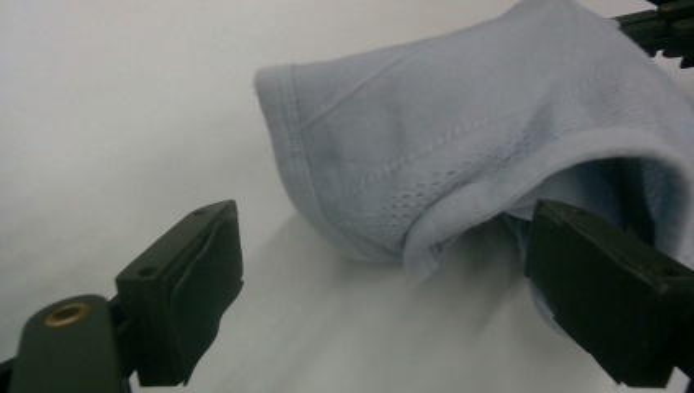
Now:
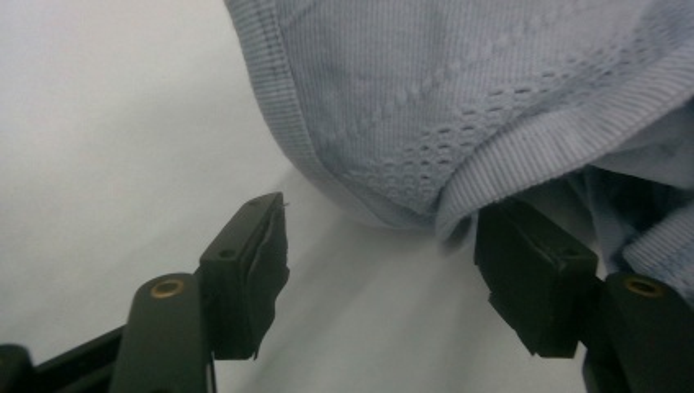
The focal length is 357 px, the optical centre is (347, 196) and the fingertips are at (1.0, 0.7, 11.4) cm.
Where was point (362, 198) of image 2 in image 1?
[351, 240]
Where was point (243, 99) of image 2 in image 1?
[253, 155]
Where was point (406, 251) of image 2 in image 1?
[382, 279]
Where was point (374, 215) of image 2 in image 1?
[359, 251]
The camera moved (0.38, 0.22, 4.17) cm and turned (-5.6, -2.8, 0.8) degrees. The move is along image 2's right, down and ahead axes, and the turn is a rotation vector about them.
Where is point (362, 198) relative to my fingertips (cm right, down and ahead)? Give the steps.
In image 1: (351, 240)
Lens distortion: small
Without the rotation = (351, 240) rotated by (5.6, 2.8, -0.8) degrees = (369, 205)
Parallax in x = 369 - 362 = 7 px, too small to triangulate
Depth by eye ~ 11.2 cm
Right of the camera = (x - centre x) * depth / focal length = (362 - 347) * 11.2 / 357 = 0.5 cm
Down from the camera = (y - centre y) * depth / focal length = (198 - 196) * 11.2 / 357 = 0.1 cm
Offset = (right, down, depth) - fingertips = (0.5, 0.1, 11.2) - (1.0, 0.7, 11.4) = (-0.5, -0.6, -0.2) cm
Would the fingertips close on that exact spot? yes
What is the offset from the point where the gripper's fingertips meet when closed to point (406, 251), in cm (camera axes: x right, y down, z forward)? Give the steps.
In image 1: (382, 279)
Lens distortion: small
Without the rotation = (382, 279) rotated by (5.6, 2.8, -0.8) degrees = (400, 243)
Parallax in y = 243 - 251 = -8 px, too small to triangulate
Depth by eye ~ 14.5 cm
Right of the camera = (x - centre x) * depth / focal length = (406 - 347) * 14.5 / 357 = 2.4 cm
Down from the camera = (y - centre y) * depth / focal length = (251 - 196) * 14.5 / 357 = 2.2 cm
Offset = (right, down, depth) - fingertips = (2.4, 2.2, 14.5) - (1.0, 0.7, 11.4) = (1.4, 1.5, 3.1) cm
Would the fingertips close on that exact spot? no
